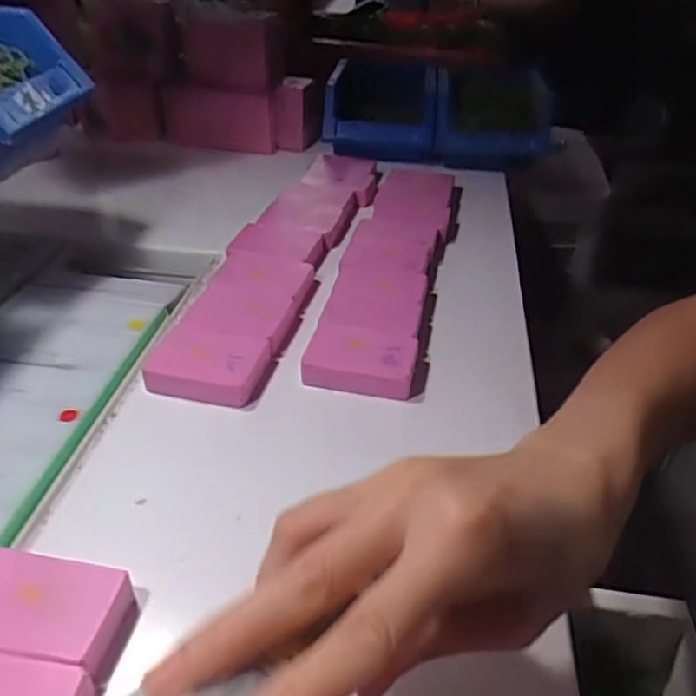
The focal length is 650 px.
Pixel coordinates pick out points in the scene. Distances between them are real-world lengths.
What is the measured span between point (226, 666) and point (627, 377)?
21.4 cm

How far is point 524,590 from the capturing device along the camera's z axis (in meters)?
0.19

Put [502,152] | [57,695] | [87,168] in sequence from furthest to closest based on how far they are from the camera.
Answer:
[87,168] > [502,152] > [57,695]

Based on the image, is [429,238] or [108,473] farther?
[429,238]

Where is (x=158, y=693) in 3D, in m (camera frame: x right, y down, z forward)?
(-0.050, 0.091, 0.171)

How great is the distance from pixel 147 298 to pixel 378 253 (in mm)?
187

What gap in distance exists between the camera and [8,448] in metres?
0.36

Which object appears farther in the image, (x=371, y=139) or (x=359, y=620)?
(x=371, y=139)

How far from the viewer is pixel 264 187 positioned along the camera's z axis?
2.575 ft

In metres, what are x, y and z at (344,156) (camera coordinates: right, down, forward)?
(-0.004, -0.209, 0.713)

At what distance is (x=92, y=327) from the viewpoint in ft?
1.50

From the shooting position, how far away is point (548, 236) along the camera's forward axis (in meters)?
0.85

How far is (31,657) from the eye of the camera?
255 mm

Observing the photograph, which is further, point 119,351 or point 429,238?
point 429,238

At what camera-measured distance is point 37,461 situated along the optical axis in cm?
35.2

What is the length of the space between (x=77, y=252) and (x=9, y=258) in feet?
0.19

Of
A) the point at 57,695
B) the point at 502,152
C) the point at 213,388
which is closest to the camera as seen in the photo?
the point at 57,695

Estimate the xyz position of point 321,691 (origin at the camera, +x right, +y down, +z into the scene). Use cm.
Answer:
(-0.7, 8.5, 16.2)

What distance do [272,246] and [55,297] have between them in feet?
0.56

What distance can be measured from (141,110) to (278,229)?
35.3 cm

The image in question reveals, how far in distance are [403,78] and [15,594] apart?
75.6 cm

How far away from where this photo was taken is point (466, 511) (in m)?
0.18

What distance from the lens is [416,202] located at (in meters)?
0.63
